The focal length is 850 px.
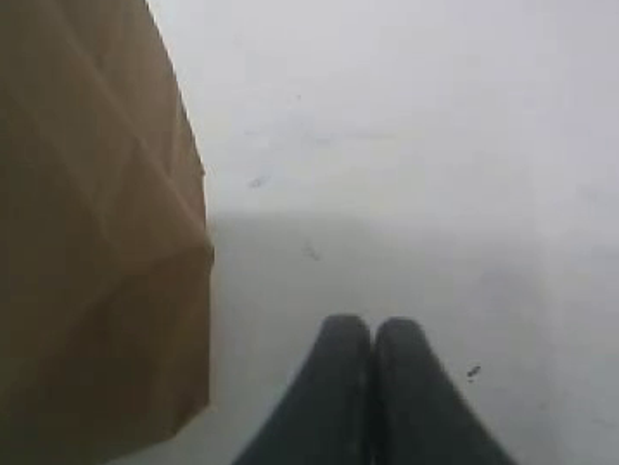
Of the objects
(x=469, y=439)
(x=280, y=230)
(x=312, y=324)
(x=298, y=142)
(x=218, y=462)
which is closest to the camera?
(x=469, y=439)

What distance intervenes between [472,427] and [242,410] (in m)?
0.271

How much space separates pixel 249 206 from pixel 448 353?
0.476 feet

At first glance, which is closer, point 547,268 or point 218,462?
point 218,462

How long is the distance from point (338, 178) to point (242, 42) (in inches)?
7.74

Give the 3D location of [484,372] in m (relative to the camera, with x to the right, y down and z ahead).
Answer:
(0.074, 0.059, 0.361)

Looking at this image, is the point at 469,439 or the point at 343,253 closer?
the point at 469,439

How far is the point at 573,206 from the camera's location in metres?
0.448

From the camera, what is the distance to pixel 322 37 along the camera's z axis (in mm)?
626

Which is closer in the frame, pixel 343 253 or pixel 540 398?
pixel 540 398

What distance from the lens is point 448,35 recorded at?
62.0 centimetres

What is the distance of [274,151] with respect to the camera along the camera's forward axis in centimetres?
50.3

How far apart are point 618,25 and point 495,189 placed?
24.6cm

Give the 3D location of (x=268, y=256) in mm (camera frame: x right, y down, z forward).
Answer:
(-20, 12, 427)

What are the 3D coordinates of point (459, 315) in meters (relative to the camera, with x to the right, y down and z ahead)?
(0.068, 0.038, 0.388)

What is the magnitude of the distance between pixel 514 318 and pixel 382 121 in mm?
182

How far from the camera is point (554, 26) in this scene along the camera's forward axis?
2.059 ft

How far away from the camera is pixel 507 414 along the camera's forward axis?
1.129 feet

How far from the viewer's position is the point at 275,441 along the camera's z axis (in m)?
0.087

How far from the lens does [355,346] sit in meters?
0.107

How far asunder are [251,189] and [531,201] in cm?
15.3

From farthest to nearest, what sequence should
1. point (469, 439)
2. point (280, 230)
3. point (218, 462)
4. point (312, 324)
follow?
point (280, 230) > point (312, 324) > point (218, 462) > point (469, 439)

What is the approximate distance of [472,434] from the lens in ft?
0.289
